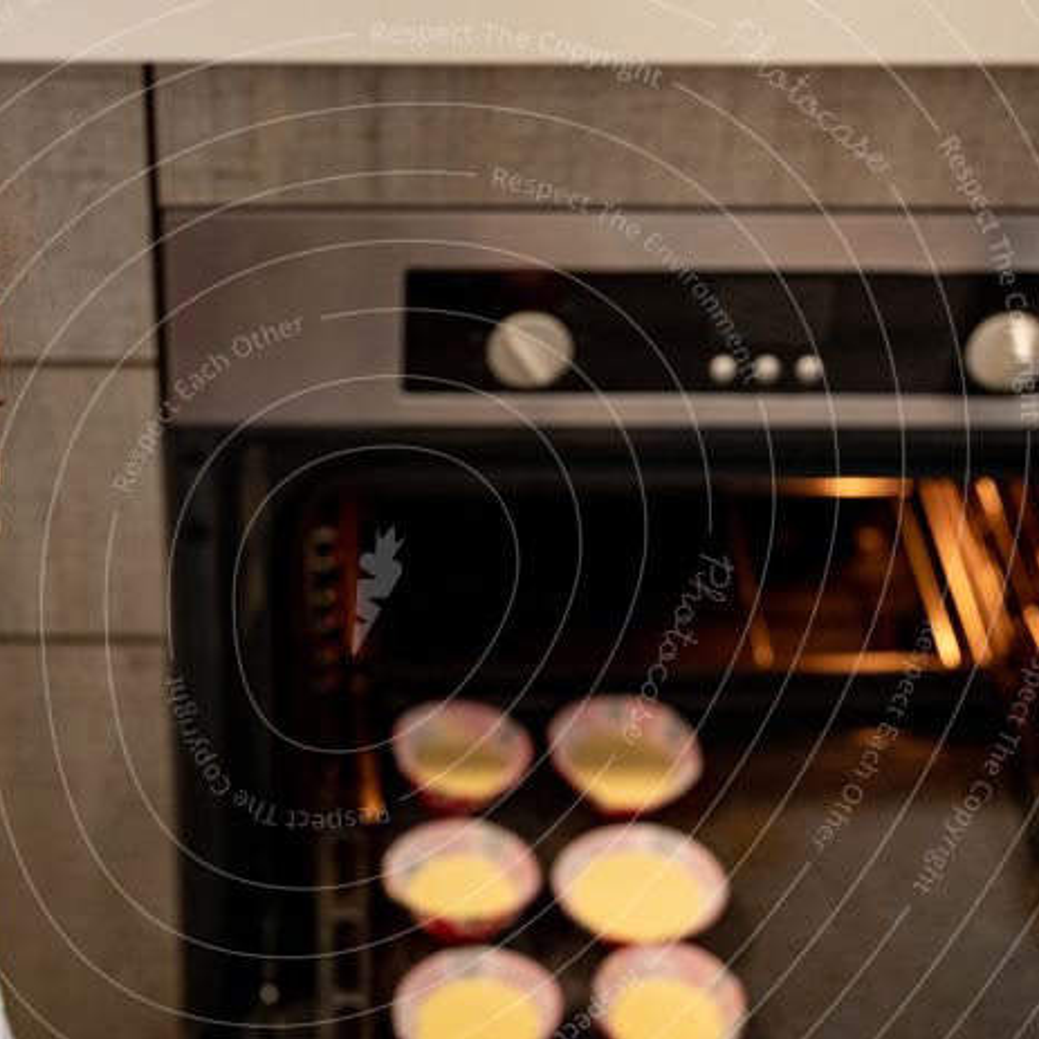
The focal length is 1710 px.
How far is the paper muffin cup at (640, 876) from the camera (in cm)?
95.5
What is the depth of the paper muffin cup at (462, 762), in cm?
100.5
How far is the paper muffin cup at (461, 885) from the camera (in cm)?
95.1
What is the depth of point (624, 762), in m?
1.010
